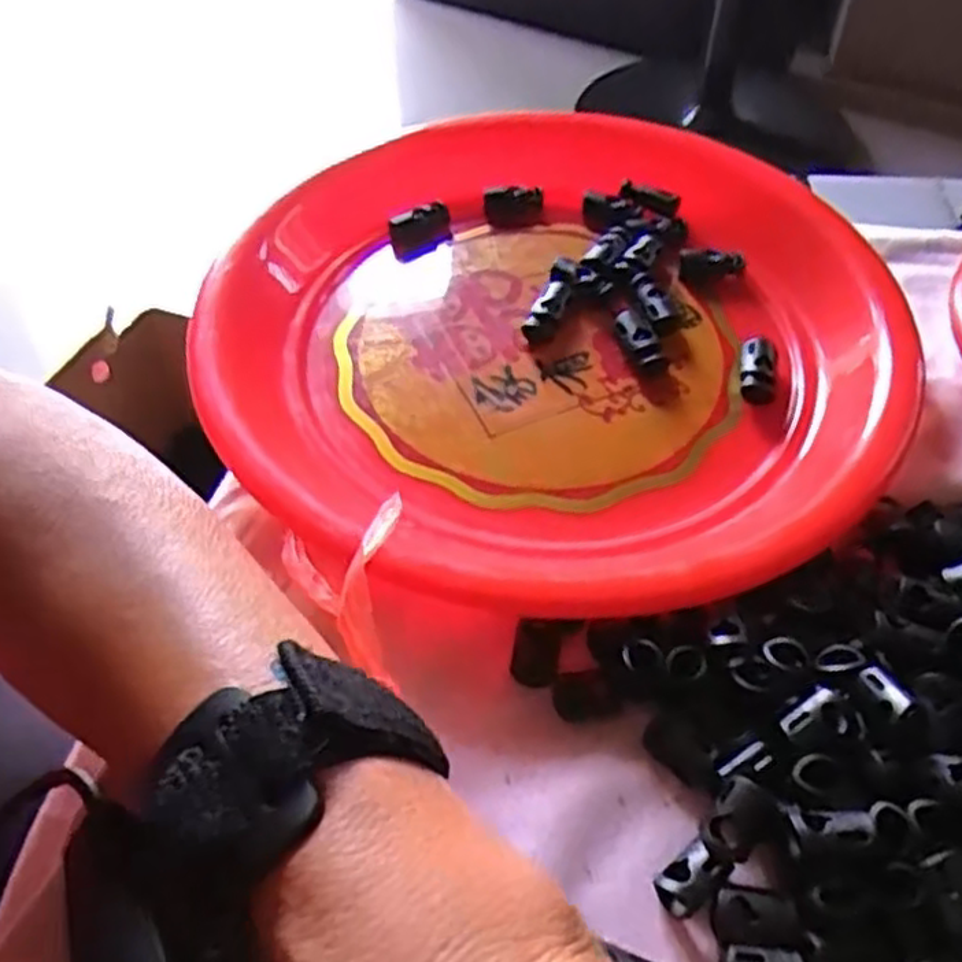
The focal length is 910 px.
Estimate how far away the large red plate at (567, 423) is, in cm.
34.3
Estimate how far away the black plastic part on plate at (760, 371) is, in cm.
34.3
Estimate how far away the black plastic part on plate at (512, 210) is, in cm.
41.4
